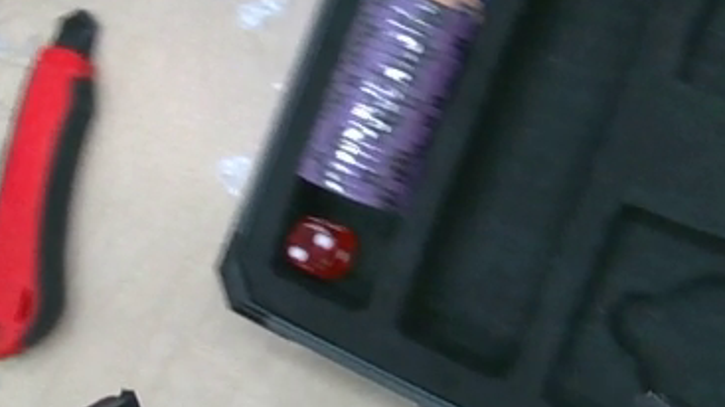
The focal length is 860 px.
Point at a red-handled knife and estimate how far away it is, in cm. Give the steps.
Location: (20, 267)
Endpoints: (11, 354), (60, 25)
Size in pixels = √((60 - 11)² + (354 - 25)²) = 333 px
Physical size ≈ 14.8 cm
Distance = focal length × physical size / size in pixels = 860 × 14.8 / 333 = 38.2 cm
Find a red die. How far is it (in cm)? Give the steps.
Location: (319, 242)
Endpoints: (290, 238), (351, 258)
Size in pixels = √((351 - 290)² + (258 - 238)²) = 64 px
Physical size ≈ 2.3 cm
Distance = focal length × physical size / size in pixels = 860 × 2.3 / 64 = 30.9 cm
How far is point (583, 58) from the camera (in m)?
0.290
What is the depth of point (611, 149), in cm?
26.5
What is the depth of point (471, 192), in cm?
29.8
